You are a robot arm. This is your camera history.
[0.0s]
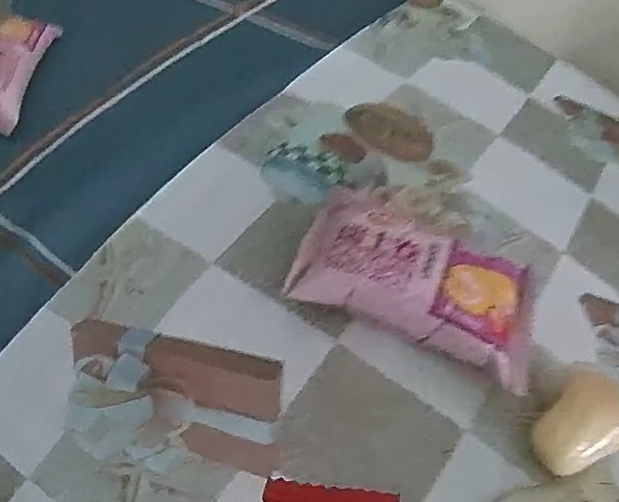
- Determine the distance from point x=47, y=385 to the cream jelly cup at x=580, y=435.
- 21.5 cm
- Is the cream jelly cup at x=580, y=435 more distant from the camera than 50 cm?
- No
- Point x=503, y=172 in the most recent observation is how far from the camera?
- 32.6 cm
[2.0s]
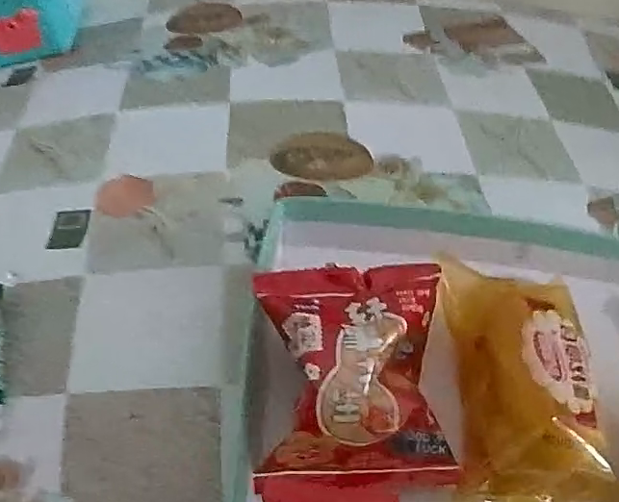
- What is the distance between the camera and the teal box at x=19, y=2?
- 33.9 cm
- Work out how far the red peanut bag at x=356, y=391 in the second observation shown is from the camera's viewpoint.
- 18.8 cm
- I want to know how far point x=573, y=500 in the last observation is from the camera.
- 18.3 cm
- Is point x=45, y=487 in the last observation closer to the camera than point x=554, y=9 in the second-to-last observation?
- Yes
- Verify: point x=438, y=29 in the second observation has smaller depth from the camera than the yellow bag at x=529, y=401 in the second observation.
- No
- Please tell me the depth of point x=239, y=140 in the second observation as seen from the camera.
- 32.1 cm
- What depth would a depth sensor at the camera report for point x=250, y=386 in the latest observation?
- 20.9 cm
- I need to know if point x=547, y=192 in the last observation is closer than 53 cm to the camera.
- Yes
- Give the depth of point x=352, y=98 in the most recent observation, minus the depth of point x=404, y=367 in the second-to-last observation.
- 10.6 cm
